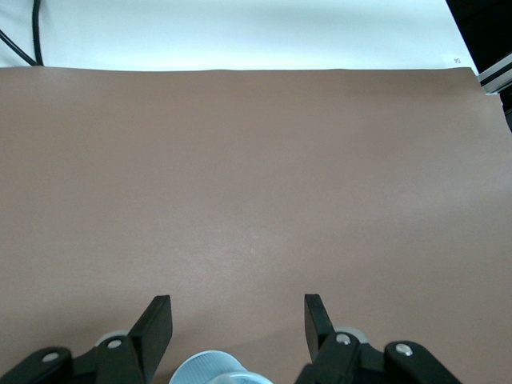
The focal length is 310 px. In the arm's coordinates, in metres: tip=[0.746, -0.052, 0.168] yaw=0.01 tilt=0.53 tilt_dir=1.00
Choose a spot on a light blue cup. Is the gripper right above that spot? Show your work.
Light blue cup: pixel (210, 367)
Where the gripper would land: (195, 301)
Error right in the image ≈ 0.009 m
Error up in the image ≈ -0.053 m
Image right, in the arm's axes = (cos(yaw), sin(yaw)) = (cos(0.01), sin(0.01)) = (1.000, 0.010)
Image up, in the arm's axes = (-sin(yaw), cos(yaw)) = (-0.010, 1.000)
Move = error right * image right + error up * image up = 0.009 * (1.000, 0.010) + (-0.053) * (-0.010, 1.000) = (0.010, -0.053) m
Goal = tip + move = (0.746, -0.052) + (0.010, -0.053) = (0.756, -0.105) m
Length of the move = sqrt(0.010^2 + (-0.053)^2) = 0.054 m
Lined up (within 0.02 m)? 0.054 >= 0.02, so no
